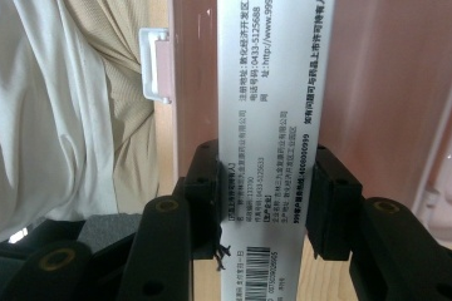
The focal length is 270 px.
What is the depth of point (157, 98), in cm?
17.3
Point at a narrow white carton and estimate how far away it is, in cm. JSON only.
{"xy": [273, 33], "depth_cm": 7.4}
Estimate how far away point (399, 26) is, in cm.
23.2
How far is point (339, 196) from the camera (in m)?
0.076
